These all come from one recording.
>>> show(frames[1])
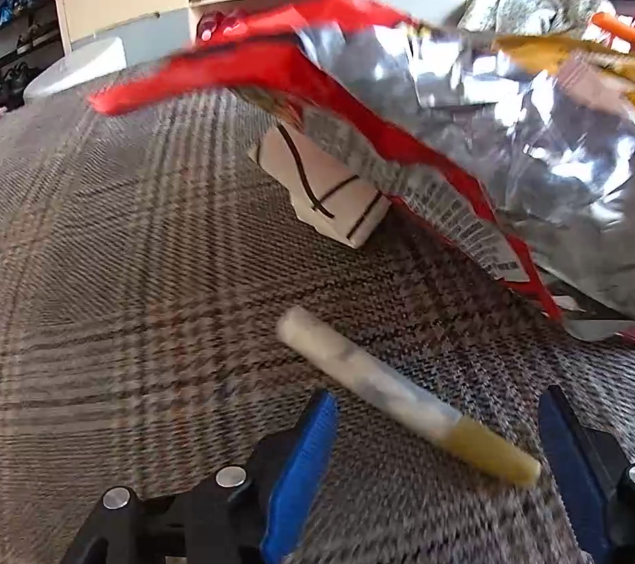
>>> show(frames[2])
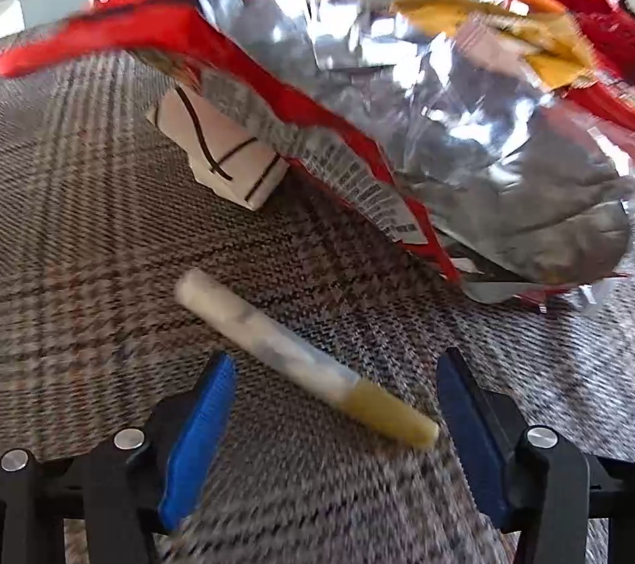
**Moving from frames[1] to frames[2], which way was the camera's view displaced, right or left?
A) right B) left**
A)

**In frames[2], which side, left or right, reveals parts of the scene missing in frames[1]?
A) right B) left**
A)

